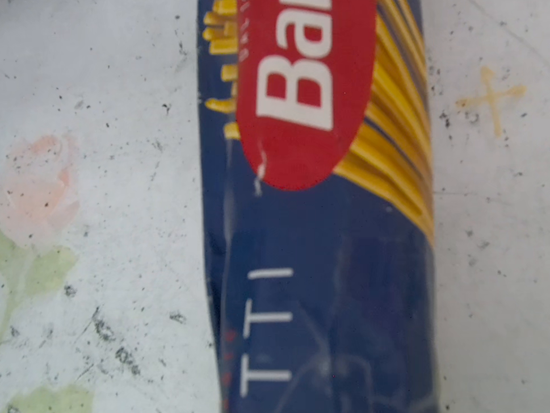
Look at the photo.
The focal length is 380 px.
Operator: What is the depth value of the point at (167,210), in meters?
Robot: Estimated at 0.169 m.
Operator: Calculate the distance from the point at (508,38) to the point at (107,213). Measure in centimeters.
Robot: Best guess: 18.0 cm.
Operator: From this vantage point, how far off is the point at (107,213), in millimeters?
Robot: That's 177 mm.
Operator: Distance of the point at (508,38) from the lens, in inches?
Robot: Roughly 5.5 in from the viewpoint.
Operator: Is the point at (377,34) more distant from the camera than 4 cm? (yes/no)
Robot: yes
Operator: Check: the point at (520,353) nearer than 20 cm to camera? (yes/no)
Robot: yes
